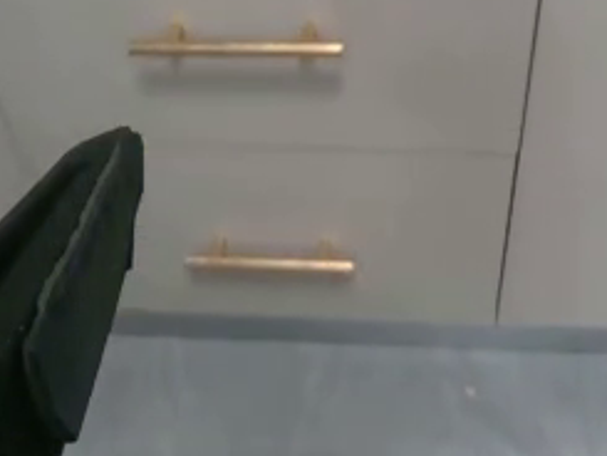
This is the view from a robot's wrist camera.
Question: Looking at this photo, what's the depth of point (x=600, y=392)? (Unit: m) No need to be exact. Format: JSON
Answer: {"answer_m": 0.83}

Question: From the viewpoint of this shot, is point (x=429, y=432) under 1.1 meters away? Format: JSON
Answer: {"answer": true}

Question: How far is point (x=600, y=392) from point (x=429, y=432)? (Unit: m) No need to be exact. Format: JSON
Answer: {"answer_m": 0.19}

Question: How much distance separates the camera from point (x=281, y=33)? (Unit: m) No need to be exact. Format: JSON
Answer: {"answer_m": 0.56}

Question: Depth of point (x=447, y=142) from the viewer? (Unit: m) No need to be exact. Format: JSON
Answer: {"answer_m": 0.61}

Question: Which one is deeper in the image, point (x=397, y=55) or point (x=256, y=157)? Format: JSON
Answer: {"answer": "point (x=256, y=157)"}

